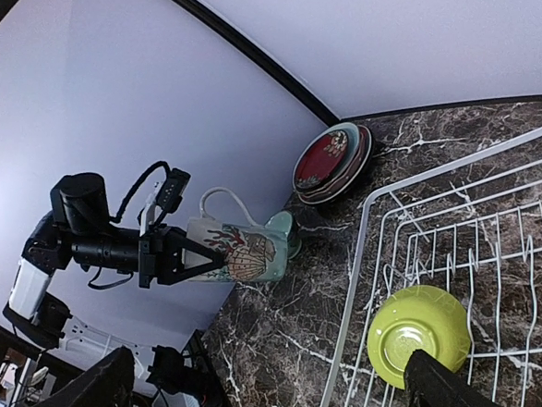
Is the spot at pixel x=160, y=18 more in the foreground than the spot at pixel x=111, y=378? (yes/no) No
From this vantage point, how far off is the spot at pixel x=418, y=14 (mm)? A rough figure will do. 416 millimeters
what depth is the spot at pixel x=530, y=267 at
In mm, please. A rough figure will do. 269 millimeters
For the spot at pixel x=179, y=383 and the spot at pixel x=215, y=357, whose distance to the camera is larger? The spot at pixel x=215, y=357
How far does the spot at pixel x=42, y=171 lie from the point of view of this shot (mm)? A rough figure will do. 624 millimeters
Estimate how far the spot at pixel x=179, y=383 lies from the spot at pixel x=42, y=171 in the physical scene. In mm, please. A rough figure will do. 582 millimeters
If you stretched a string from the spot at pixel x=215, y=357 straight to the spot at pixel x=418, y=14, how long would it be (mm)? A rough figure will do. 807 millimeters
